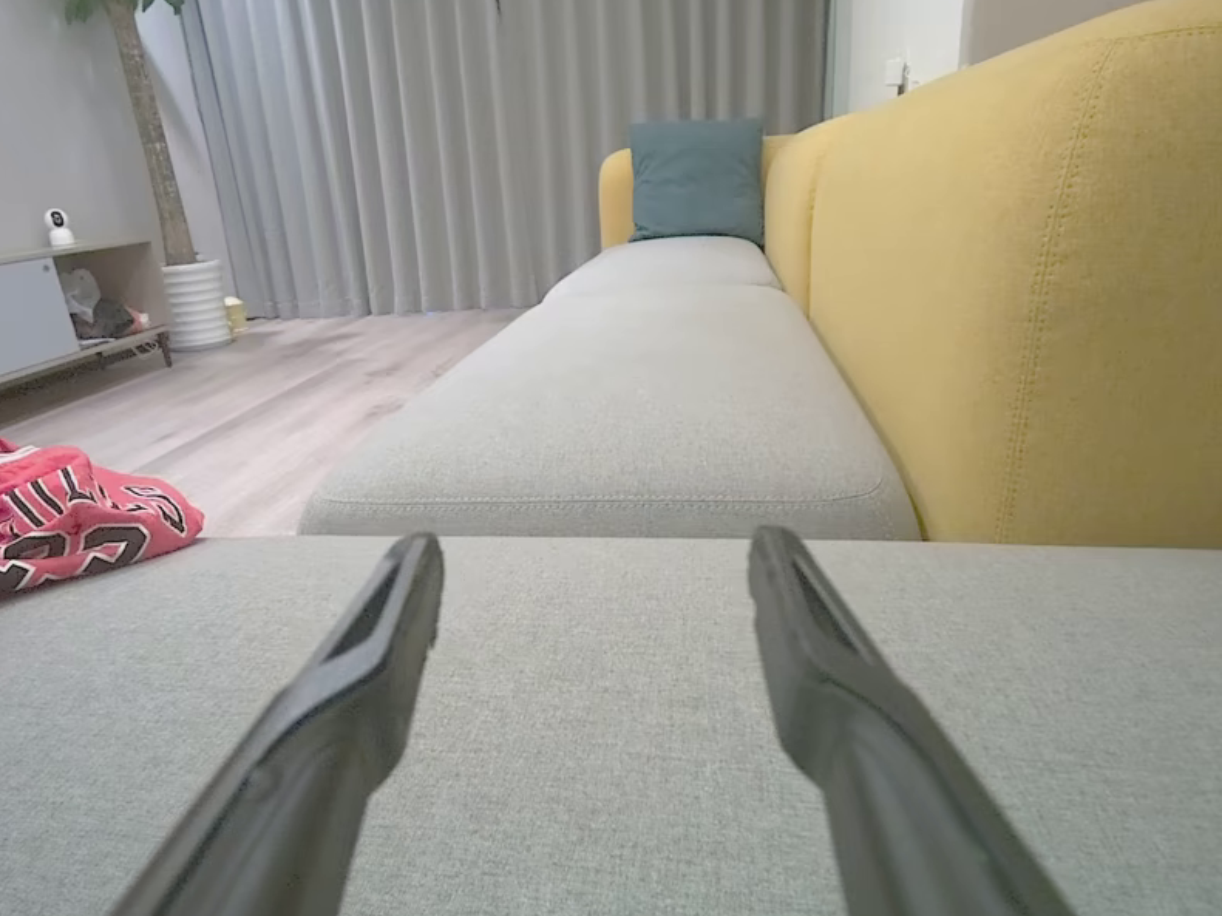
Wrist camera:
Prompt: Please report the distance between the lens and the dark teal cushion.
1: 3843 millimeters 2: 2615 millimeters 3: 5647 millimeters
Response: 2

